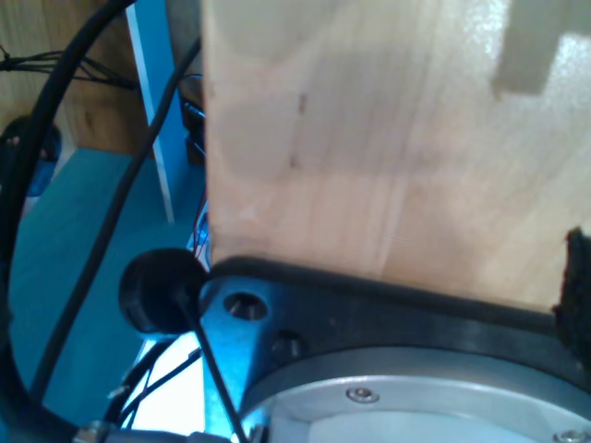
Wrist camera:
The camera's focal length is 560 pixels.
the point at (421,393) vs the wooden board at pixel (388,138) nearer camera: the wooden board at pixel (388,138)
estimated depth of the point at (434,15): 9.1cm
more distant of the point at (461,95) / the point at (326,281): the point at (326,281)
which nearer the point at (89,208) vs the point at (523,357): the point at (523,357)
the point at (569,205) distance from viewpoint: 11.1cm
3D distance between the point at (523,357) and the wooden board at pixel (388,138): 6.7cm
